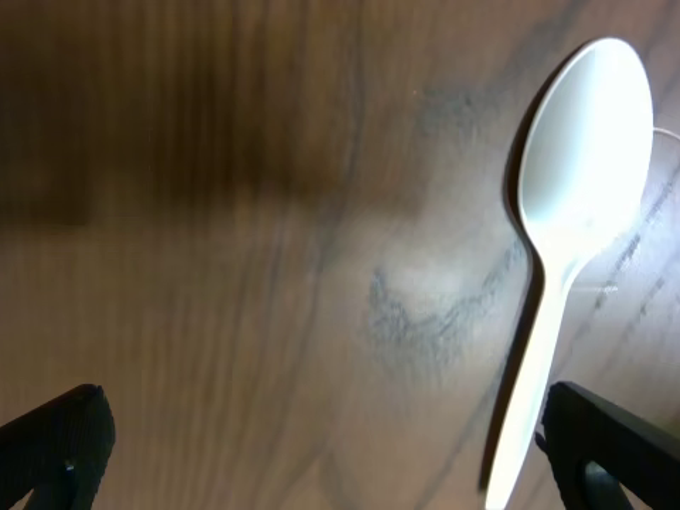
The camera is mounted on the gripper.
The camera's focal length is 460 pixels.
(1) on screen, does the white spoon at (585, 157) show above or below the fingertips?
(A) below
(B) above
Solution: B
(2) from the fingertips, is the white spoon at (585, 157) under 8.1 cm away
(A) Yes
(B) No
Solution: B
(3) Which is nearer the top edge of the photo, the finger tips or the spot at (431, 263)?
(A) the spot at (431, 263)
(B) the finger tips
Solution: A
